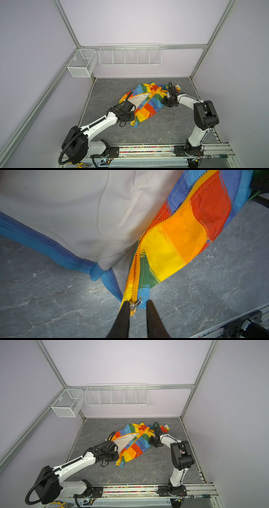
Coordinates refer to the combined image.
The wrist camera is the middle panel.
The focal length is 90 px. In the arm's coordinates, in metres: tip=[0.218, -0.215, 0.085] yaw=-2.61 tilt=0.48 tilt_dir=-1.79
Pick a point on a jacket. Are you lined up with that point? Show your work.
Jacket: pixel (174, 239)
Spot straight below the gripper: (121, 279)
Gap right in the picture ≈ 0.103 m
Gap up in the picture ≈ 0.062 m
Picture right, in the arm's axes = (cos(yaw), sin(yaw)) = (cos(-2.61), sin(-2.61)) = (-0.862, -0.507)
Picture up, in the arm's axes = (-sin(yaw), cos(yaw)) = (0.507, -0.862)
Move = gap right × picture right + gap up × picture up = 0.103 × (-0.862, -0.507) + 0.062 × (0.507, -0.862) = (-0.057, -0.106) m
Target = tip + move = (0.218, -0.215) + (-0.057, -0.106) = (0.161, -0.321) m
Length of the move = √((-0.057)² + (-0.106)²) = 0.120 m
Lined up (within 0.02 m)? 0.120 ≥ 0.02, so no
